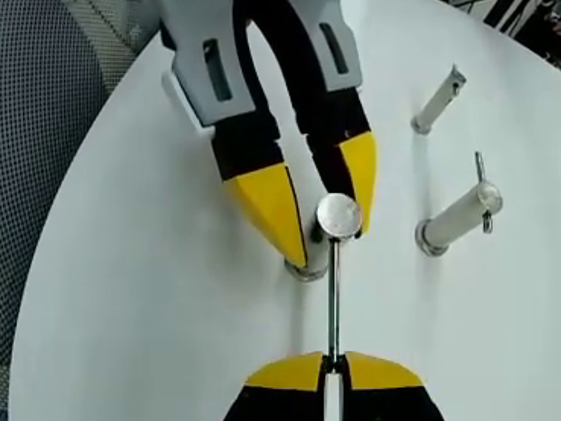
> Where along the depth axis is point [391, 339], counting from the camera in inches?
6.6
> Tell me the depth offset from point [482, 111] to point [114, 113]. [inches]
-2.7
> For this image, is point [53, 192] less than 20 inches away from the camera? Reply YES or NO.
YES
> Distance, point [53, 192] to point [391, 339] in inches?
10.3
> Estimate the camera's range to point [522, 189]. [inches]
9.4
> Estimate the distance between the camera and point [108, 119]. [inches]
8.1
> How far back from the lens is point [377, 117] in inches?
9.5
